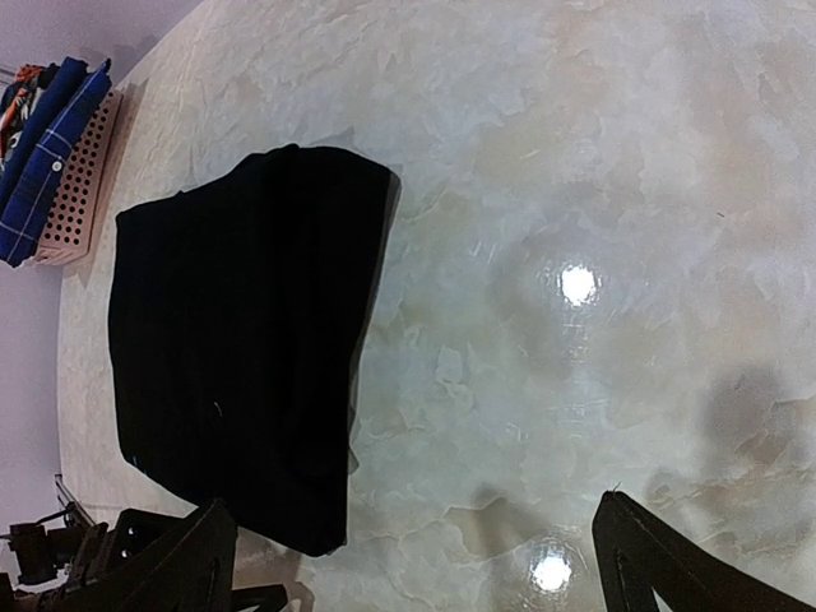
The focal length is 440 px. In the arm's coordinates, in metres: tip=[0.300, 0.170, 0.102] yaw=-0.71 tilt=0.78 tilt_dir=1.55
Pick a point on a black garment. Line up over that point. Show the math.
Black garment: at (245, 277)
Going straight down, the gripper lands at: (533, 453)
Offset right in the picture ≈ -0.121 m
Offset up in the picture ≈ 0.083 m
Picture right, in the arm's axes = (cos(yaw), sin(yaw)) = (cos(-0.71), sin(-0.71)) = (0.758, -0.652)
Picture up, in the arm's axes = (-sin(yaw), cos(yaw)) = (0.652, 0.758)
Move = offset right × picture right + offset up × picture up = -0.121 × (0.758, -0.652) + 0.083 × (0.652, 0.758) = (-0.038, 0.142) m
Goal = tip + move = (0.300, 0.170) + (-0.038, 0.142) = (0.262, 0.312) m
Distance to move = √((-0.038)² + 0.142²) = 0.147 m
Lined up already (within 0.02 m)? 0.147 ≥ 0.02, so no
